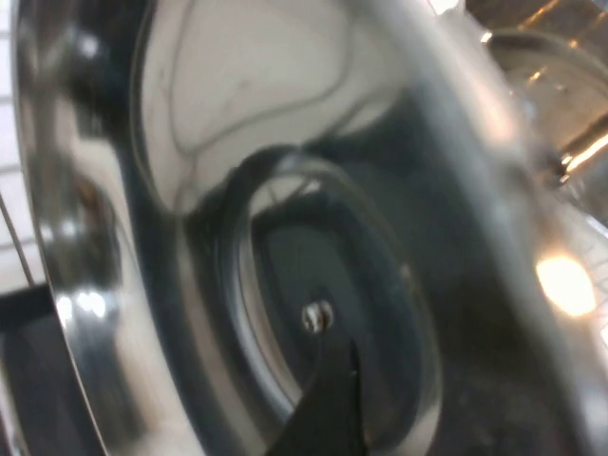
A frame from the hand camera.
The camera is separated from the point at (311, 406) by 84 mm.
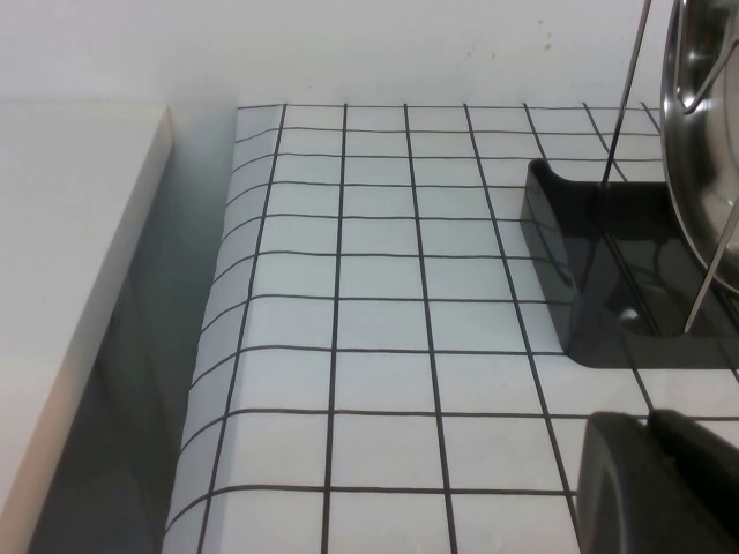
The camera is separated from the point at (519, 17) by 563 mm.
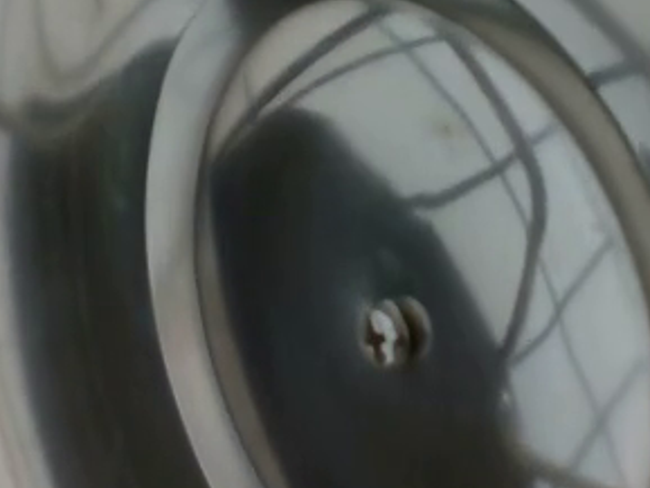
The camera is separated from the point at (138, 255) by 155 mm.
